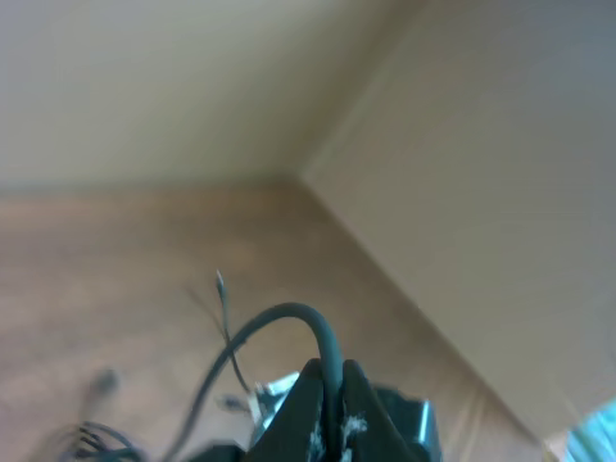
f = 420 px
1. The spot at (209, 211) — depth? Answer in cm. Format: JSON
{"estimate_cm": 74.5}
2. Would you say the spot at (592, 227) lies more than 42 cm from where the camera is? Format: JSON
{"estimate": true}
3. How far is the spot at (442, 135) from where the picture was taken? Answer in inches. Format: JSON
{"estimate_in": 31.8}
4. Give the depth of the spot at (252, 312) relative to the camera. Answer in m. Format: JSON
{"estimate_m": 0.626}
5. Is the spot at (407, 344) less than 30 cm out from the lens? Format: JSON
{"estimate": false}
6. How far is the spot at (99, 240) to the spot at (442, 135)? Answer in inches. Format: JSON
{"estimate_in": 24.6}
